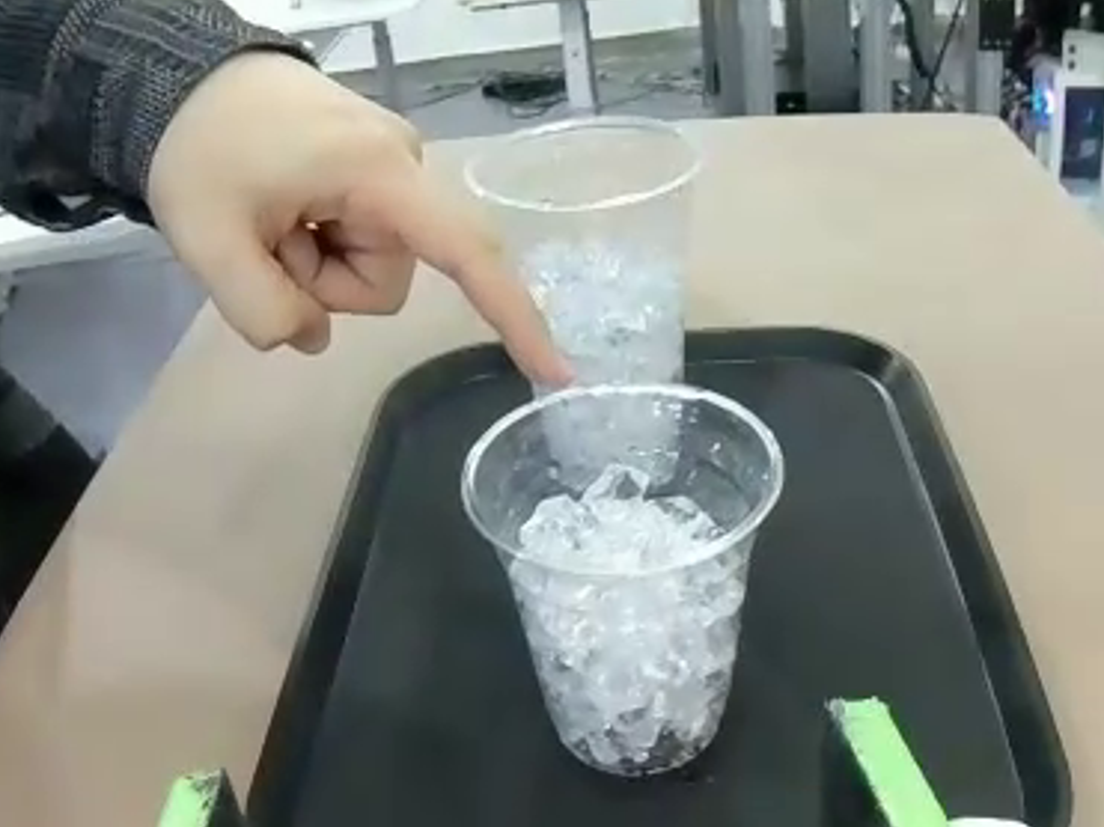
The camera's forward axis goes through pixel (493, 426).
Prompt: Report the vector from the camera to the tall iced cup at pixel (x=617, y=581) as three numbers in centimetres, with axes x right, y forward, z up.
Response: [3.2, 28.4, -4.1]

